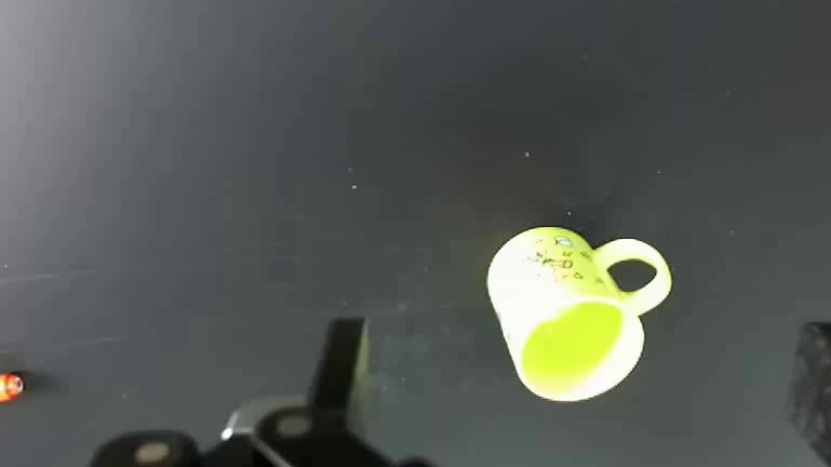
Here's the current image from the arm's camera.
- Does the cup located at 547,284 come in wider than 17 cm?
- No
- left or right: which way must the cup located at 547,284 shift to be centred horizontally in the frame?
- Left
